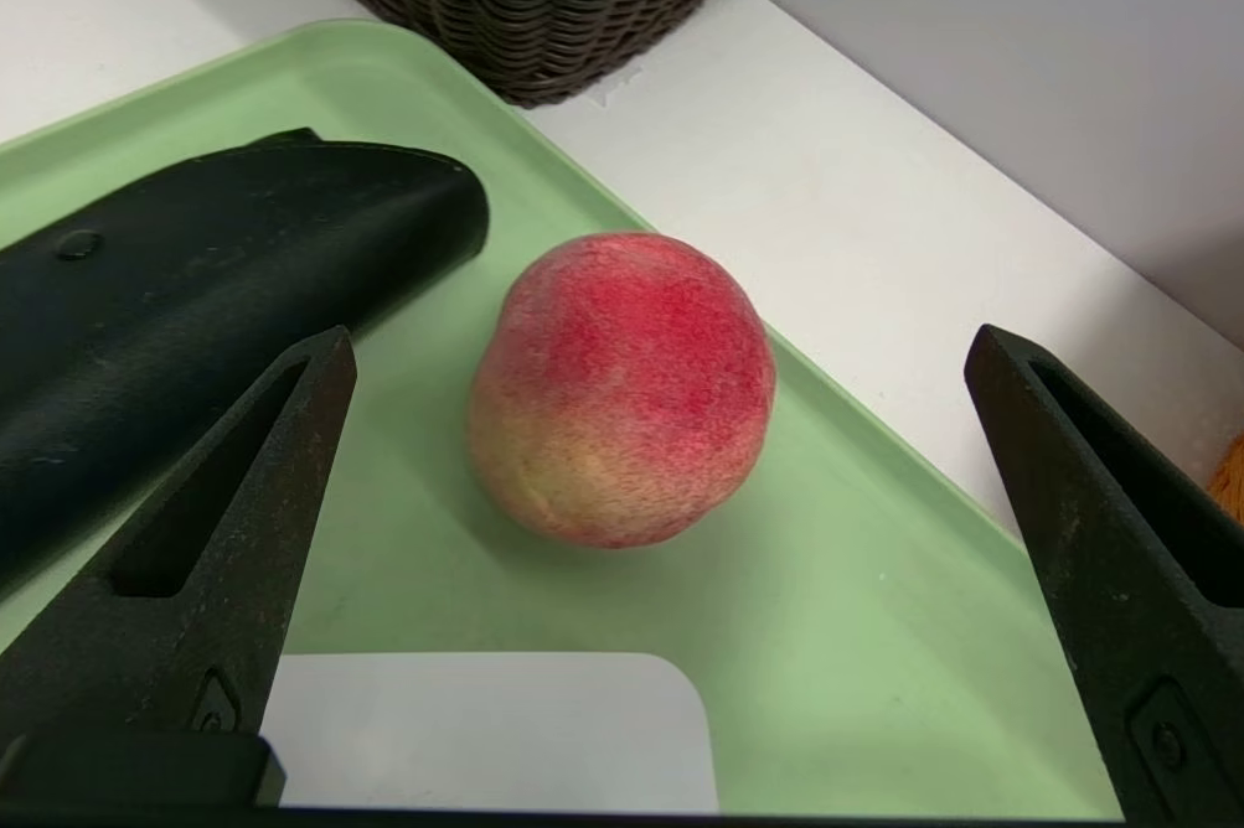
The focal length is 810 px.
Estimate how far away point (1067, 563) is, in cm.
9.0
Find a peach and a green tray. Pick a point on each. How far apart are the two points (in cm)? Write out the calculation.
Peach: at (623, 386), depth ≈ 16.1 cm
Green tray: at (844, 606), depth ≈ 21.8 cm
Offset across the image ≈ 8.7 cm
Depth offset = 21.8 - 16.1 = 5.7 cm
Total distance = √(offset across the image² + depth offset²) = √(8.7² + 5.7²) = 10.4 cm
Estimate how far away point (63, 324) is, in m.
0.173
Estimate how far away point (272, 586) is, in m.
0.088
